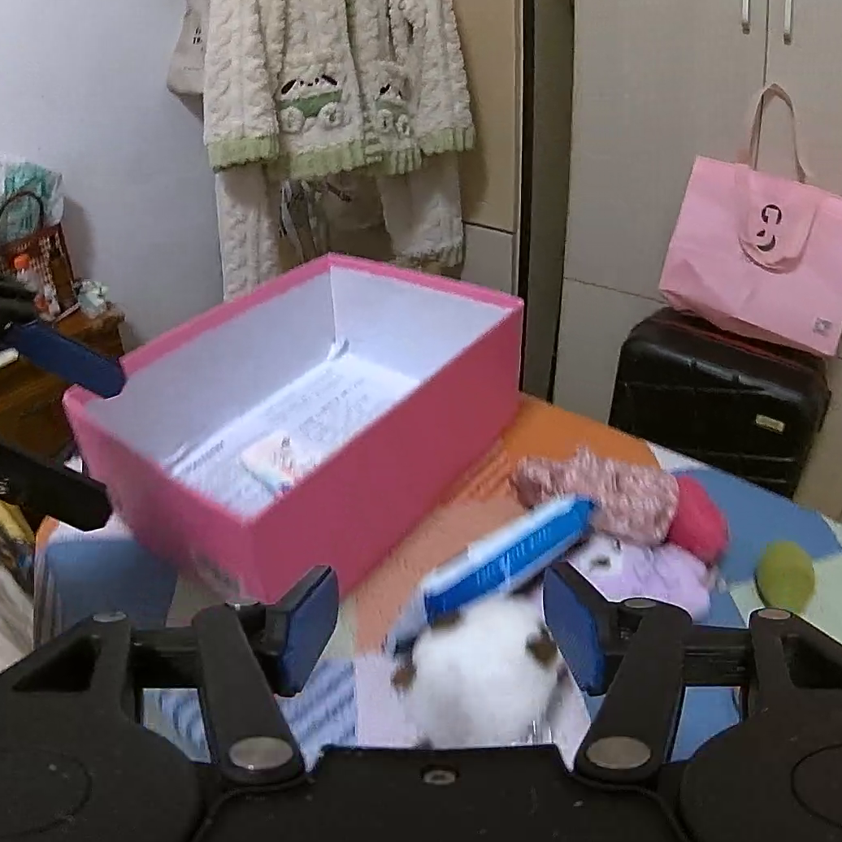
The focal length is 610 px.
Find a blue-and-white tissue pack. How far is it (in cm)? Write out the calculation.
Pixel: (505, 557)
Endpoints: (394, 624), (594, 509)
Apparent span = sqrt((594 - 394)**2 + (624 - 509)**2) = 231 px
Physical span ~ 12.8 cm
Distance from the camera = focal length * physical span / apparent span = 610 * 12.8 / 231 = 33.8 cm
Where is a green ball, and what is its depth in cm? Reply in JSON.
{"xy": [784, 572], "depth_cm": 33.6}
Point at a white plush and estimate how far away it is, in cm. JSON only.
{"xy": [481, 679], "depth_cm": 25.3}
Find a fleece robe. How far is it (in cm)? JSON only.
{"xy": [334, 58], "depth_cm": 92.5}
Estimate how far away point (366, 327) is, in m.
0.56
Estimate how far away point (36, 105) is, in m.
1.04
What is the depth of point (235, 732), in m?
0.06
